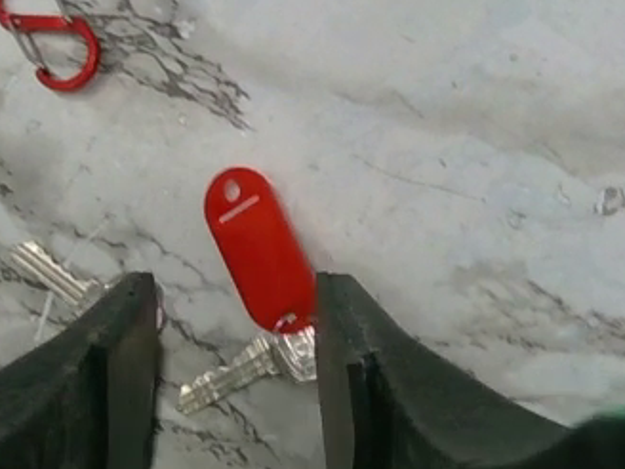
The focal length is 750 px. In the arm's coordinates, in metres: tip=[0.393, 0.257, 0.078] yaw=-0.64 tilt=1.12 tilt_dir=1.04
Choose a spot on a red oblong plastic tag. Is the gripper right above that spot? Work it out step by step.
Red oblong plastic tag: pixel (258, 248)
Where the gripper would land: (284, 307)
Offset right in the picture: about -0.007 m
Offset up in the picture: about 0.016 m
Picture right, in the arm's axes = (cos(yaw), sin(yaw)) = (cos(-0.64), sin(-0.64)) = (0.802, -0.597)
Picture up, in the arm's axes = (-sin(yaw), cos(yaw)) = (0.597, 0.802)
Move = offset right * picture right + offset up * picture up = -0.007 * (0.802, -0.597) + 0.016 * (0.597, 0.802) = (0.004, 0.017) m
New position = tip + move = (0.393, 0.257) + (0.004, 0.017) = (0.397, 0.274) m
Distance to move = sqrt(0.004^2 + 0.017^2) = 0.017 m
Lined up (within 0.02 m)? 0.017 < 0.02, so yes
